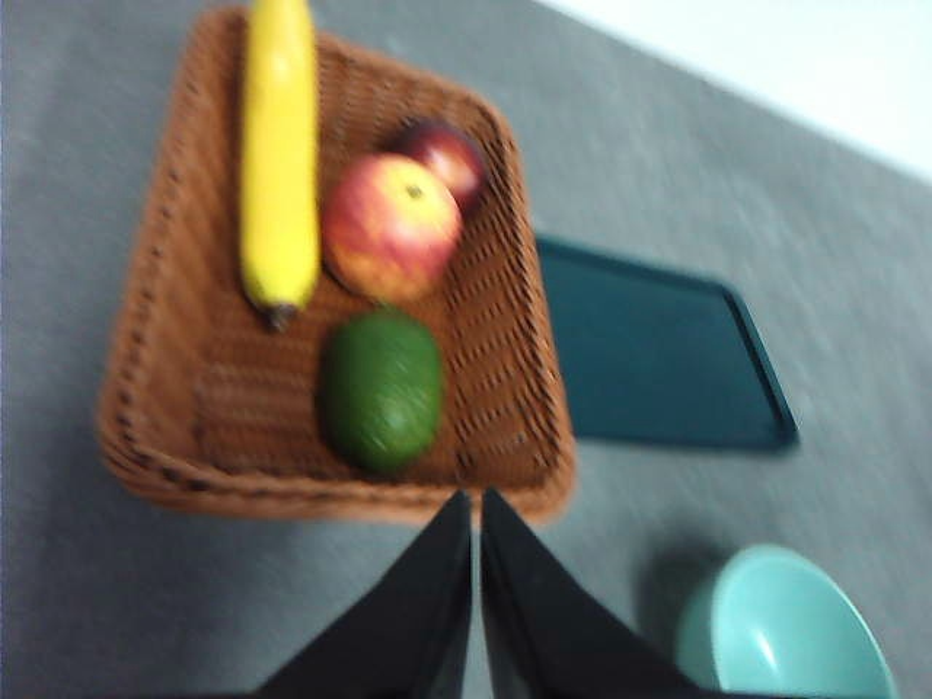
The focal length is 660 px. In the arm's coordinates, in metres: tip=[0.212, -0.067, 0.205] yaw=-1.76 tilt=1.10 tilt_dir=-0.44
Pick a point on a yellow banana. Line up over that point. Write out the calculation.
Yellow banana: pixel (280, 153)
Spot straight below the gripper: below the image
Gap right in the image ≈ -0.053 m
Gap up in the image ≈ 0.232 m
Image right, in the arm's axes = (cos(yaw), sin(yaw)) = (cos(-1.76), sin(-1.76)) = (-0.188, -0.982)
Image up, in the arm's axes = (-sin(yaw), cos(yaw)) = (0.982, -0.188)
Move = gap right * image right + gap up * image up = -0.053 * (-0.188, -0.982) + 0.232 * (0.982, -0.188) = (0.238, 0.008) m
Goal = tip + move = (0.212, -0.067) + (0.238, 0.008) = (0.450, -0.059) m
Length of the move = sqrt(0.238^2 + 0.008^2) = 0.238 m
Lined up before moving (within 0.02 m)? 0.238 >= 0.02, so no
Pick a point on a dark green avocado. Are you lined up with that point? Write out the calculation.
Dark green avocado: pixel (380, 388)
Spot straight below the gripper: below the image
Gap right in the image ≈ 0.013 m
Gap up in the image ≈ 0.112 m
Image right, in the arm's axes = (cos(yaw), sin(yaw)) = (cos(-1.76), sin(-1.76)) = (-0.188, -0.982)
Image up, in the arm's axes = (-sin(yaw), cos(yaw)) = (0.982, -0.188)
Move = gap right * image right + gap up * image up = 0.013 * (-0.188, -0.982) + 0.112 * (0.982, -0.188) = (0.108, -0.034) m
Goal = tip + move = (0.212, -0.067) + (0.108, -0.034) = (0.320, -0.101) m
Length of the move = sqrt(0.108^2 + (-0.034)^2) = 0.113 m
Lined up (within 0.02 m)? 0.113 >= 0.02, so no
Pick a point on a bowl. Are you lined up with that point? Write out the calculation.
Bowl: pixel (779, 628)
Spot straight below the gripper: below the image
Gap right in the image ≈ 0.274 m
Gap up in the image ≈ 0.060 m
Image right, in the arm's axes = (cos(yaw), sin(yaw)) = (cos(-1.76), sin(-1.76)) = (-0.188, -0.982)
Image up, in the arm's axes = (-sin(yaw), cos(yaw)) = (0.982, -0.188)
Move = gap right * image right + gap up * image up = 0.274 * (-0.188, -0.982) + 0.060 * (0.982, -0.188) = (0.007, -0.280) m
Goal = tip + move = (0.212, -0.067) + (0.007, -0.280) = (0.219, -0.347) m
Length of the move = sqrt(0.007^2 + (-0.280)^2) = 0.280 m
Lined up (within 0.02 m)? 0.280 >= 0.02, so no
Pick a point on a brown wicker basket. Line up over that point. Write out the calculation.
Brown wicker basket: pixel (162, 351)
Spot straight below the gripper: below the image
Gap right in the image ≈ -0.073 m
Gap up in the image ≈ 0.108 m
Image right, in the arm's axes = (cos(yaw), sin(yaw)) = (cos(-1.76), sin(-1.76)) = (-0.188, -0.982)
Image up, in the arm's axes = (-sin(yaw), cos(yaw)) = (0.982, -0.188)
Move = gap right * image right + gap up * image up = -0.073 * (-0.188, -0.982) + 0.108 * (0.982, -0.188) = (0.120, 0.051) m
Goal = tip + move = (0.212, -0.067) + (0.120, 0.051) = (0.332, -0.016) m
Length of the move = sqrt(0.120^2 + 0.051^2) = 0.130 m
Lined up before moving (within 0.02 m)? 0.130 >= 0.02, so no
